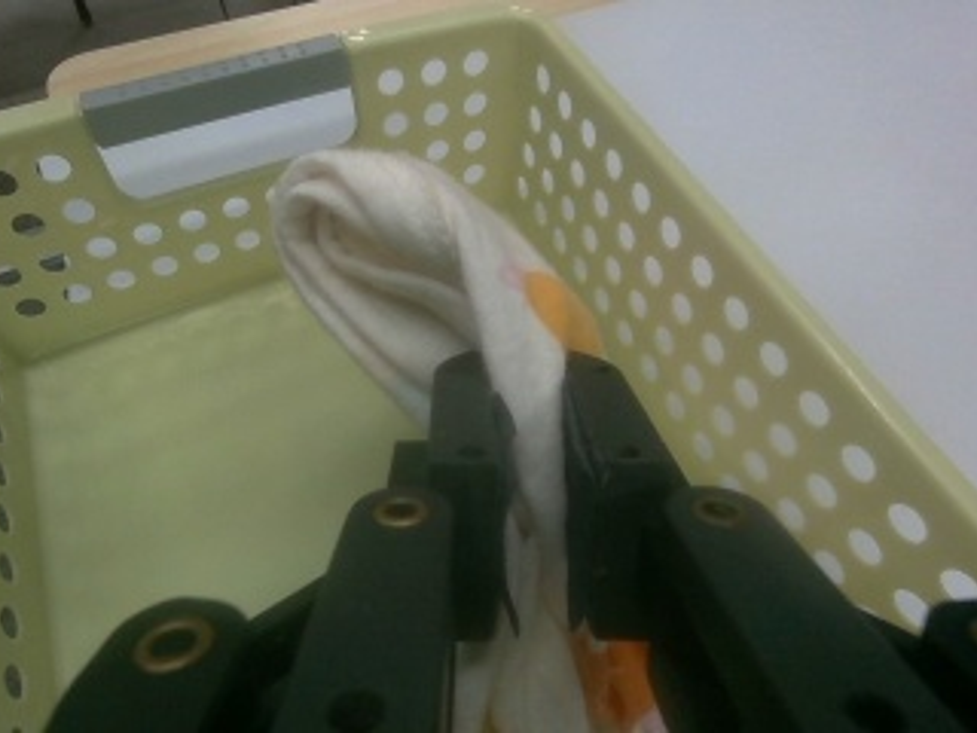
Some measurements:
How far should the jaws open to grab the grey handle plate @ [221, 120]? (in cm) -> 3.3 centimetres
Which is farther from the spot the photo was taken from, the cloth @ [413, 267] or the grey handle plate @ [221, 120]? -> the grey handle plate
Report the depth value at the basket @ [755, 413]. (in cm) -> 17.2 centimetres
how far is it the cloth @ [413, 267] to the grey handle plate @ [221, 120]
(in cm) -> 12.4 centimetres
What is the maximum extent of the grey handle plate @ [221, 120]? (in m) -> 0.077 metres
